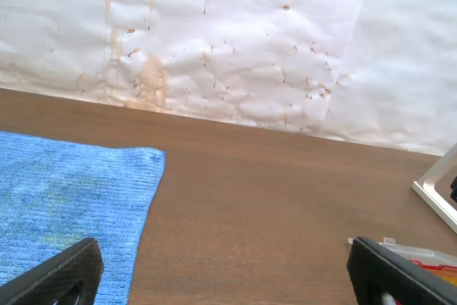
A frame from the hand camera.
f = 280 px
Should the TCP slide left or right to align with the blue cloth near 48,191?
left

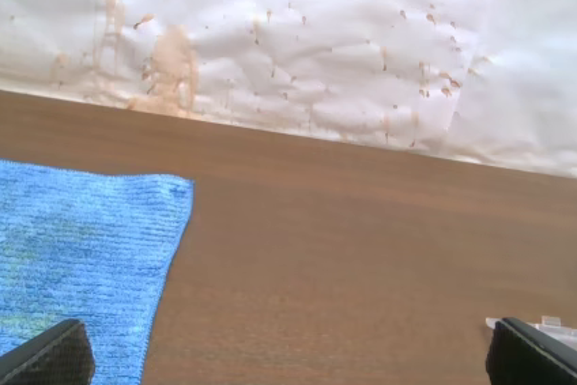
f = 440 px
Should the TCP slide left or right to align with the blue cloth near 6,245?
left

